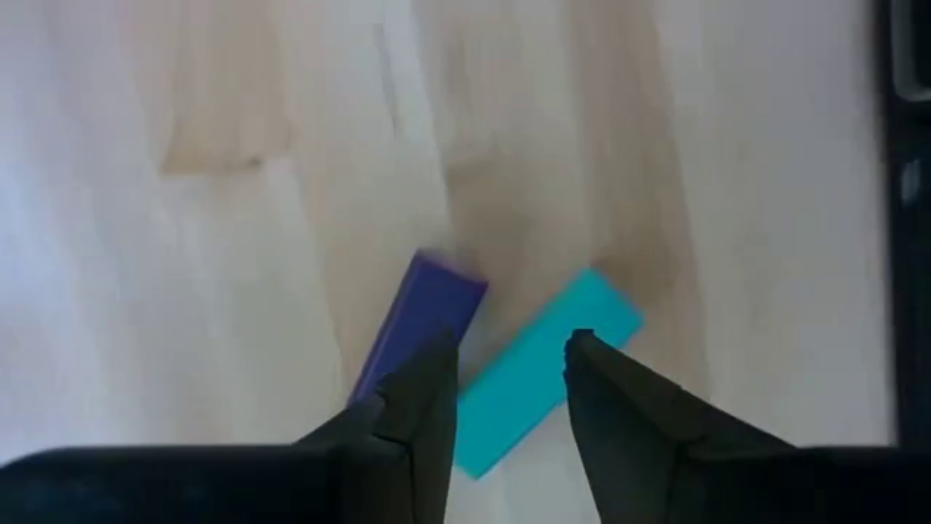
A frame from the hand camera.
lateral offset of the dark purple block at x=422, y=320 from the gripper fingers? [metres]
Left 0.025 metres.
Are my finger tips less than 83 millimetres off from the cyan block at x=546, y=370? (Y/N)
Y.
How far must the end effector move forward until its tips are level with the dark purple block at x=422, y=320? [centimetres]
3.6 centimetres.
